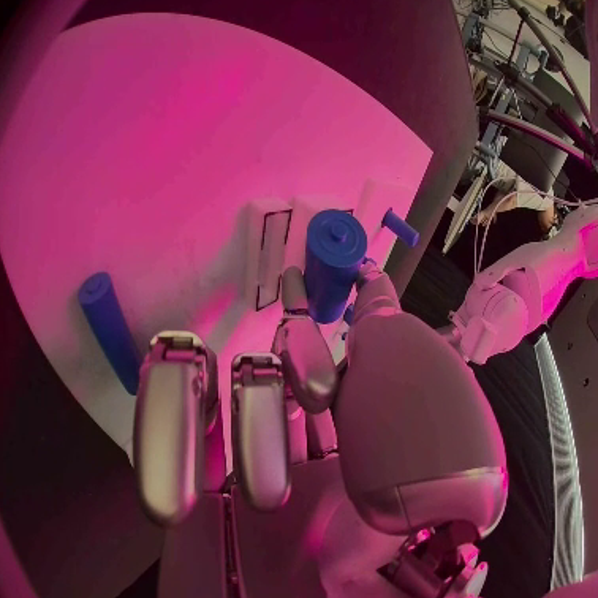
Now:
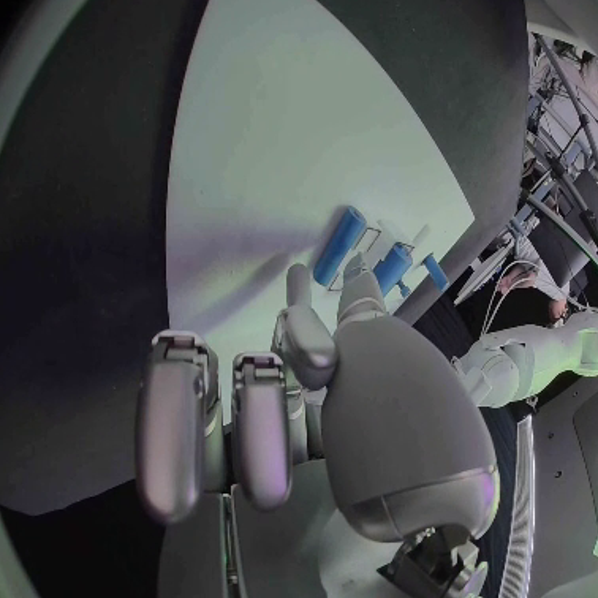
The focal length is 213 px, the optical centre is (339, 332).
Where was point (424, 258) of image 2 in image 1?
[383, 218]
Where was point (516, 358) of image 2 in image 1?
[518, 287]
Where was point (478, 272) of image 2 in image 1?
[459, 212]
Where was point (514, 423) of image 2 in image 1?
[531, 346]
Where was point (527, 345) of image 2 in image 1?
[527, 268]
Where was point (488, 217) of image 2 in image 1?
[448, 147]
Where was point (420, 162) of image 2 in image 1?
[318, 103]
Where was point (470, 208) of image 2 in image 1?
[422, 142]
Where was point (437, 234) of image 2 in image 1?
[387, 185]
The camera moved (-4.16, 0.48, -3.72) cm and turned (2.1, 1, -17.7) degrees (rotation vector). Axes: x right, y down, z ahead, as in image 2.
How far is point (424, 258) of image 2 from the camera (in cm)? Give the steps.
Match in image 1: (383, 218)
Lens distortion: too large to triangulate
Depth by eye: about 26.7 cm
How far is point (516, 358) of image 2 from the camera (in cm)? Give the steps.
Match in image 1: (518, 287)
Lens distortion: too large to triangulate
Depth by eye: about 31.0 cm
